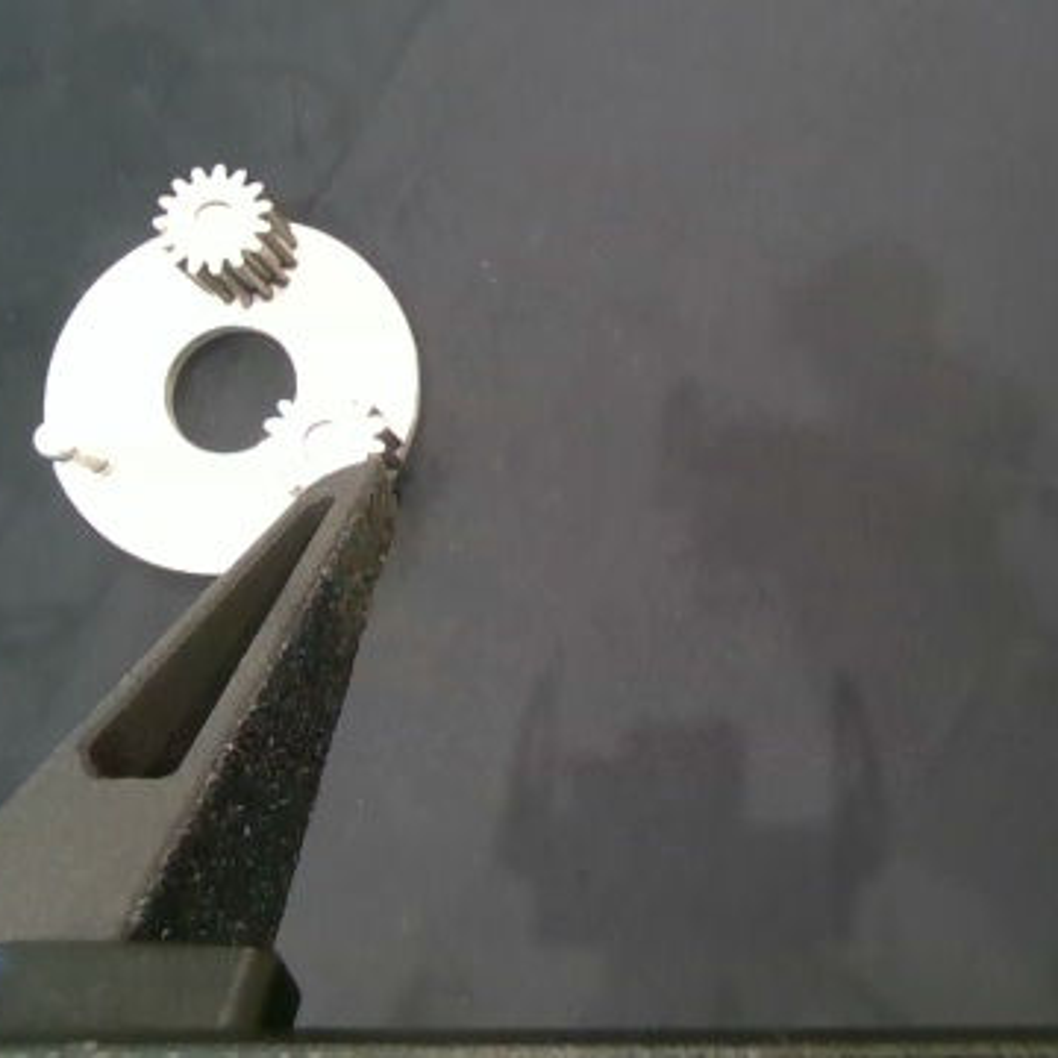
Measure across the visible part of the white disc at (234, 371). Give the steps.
True span ≈ 13.8 cm
Opposite edges: (66, 487), (376, 274)
Span in pixels = √((376 - 66)² + (487 - 274)²) = 376 px
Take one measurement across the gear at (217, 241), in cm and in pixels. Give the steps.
True span ≈ 3.9 cm
Opposite edges: (179, 268), (271, 205)
Span in pixels = √((271 - 179)² + (268 - 205)²) = 112 px
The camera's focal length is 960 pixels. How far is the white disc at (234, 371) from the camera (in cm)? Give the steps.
Distance from the camera = focal length × true span / span in pixels = 960 × 13.8 / 376 = 35.2 cm
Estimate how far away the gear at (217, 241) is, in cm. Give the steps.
Distance from the camera = focal length × true span / span in pixels = 960 × 3.9 / 112 = 33.4 cm
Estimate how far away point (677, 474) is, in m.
0.354
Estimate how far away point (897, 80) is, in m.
0.383
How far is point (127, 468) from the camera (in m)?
0.349
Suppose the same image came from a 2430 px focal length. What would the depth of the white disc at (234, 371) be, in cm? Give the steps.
Distance from the camera = focal length × true span / span in pixels = 2430 × 13.8 / 376 = 89.2 cm
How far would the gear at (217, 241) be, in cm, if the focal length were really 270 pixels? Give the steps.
Distance from the camera = focal length × true span / span in pixels = 270 × 3.9 / 112 = 9.4 cm
